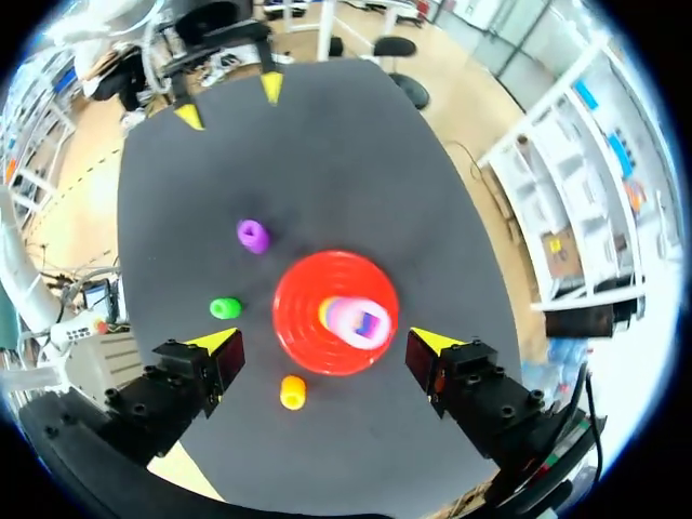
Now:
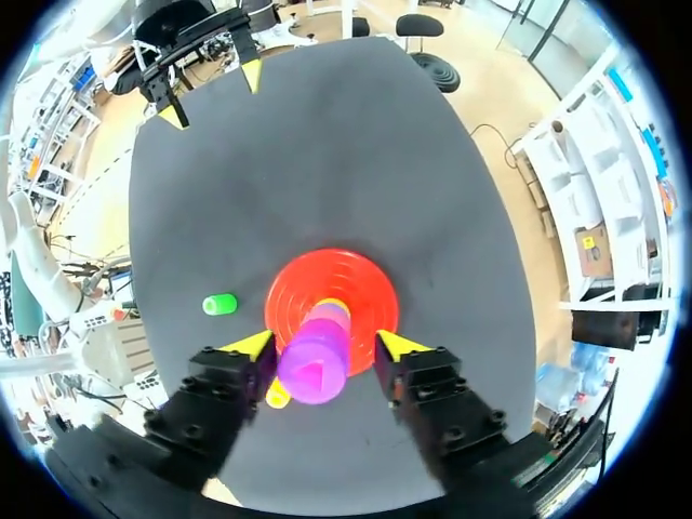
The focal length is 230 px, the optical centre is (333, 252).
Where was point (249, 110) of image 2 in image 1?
[253, 120]
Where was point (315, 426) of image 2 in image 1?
[322, 426]
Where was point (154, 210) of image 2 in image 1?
[146, 213]
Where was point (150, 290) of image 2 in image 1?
[145, 296]
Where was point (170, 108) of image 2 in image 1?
[189, 107]
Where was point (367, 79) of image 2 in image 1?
[359, 99]
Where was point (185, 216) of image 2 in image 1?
[182, 221]
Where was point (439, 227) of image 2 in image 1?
[426, 233]
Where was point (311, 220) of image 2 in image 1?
[313, 226]
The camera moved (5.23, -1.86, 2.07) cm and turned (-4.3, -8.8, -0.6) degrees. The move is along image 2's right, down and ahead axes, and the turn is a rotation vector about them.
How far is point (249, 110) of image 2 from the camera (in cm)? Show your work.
Same point in image 1: (253, 120)
Lens distortion: too large to triangulate
Estimated depth ≈ 34.1 cm
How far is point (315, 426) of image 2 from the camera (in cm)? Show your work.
Same point in image 1: (322, 426)
Lens distortion: too large to triangulate
Estimated depth ≈ 27.0 cm
